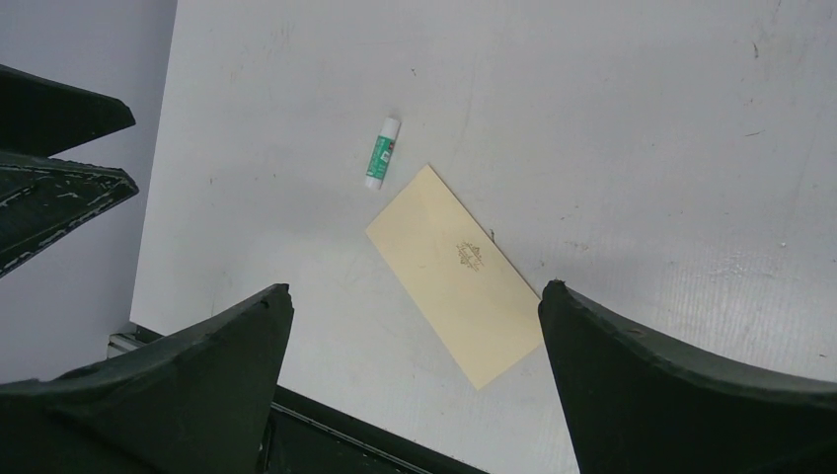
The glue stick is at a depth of 48.5 centimeters.
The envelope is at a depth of 43.7 centimeters.
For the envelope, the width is 10.6 centimeters.
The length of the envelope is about 21.8 centimeters.
